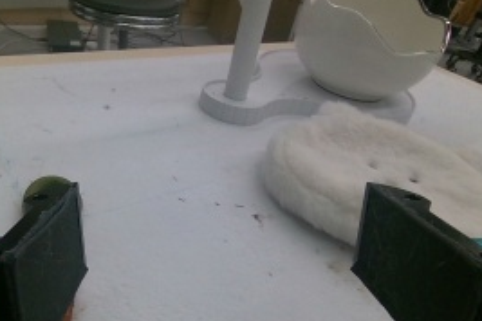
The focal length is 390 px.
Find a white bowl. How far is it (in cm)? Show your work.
Position in the image: (370, 36)
Edges: (296, 44), (446, 44)
Size in pixels = 446 - 296 = 150 px
Physical size ≈ 13.1 cm
Distance = focal length * physical size / size in pixels = 390 * 13.1 / 150 = 34.1 cm
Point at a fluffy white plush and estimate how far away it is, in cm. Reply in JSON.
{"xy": [347, 148], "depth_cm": 25.7}
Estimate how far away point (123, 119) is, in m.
0.299
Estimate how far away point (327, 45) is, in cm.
34.5
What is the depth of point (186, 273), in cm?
19.1
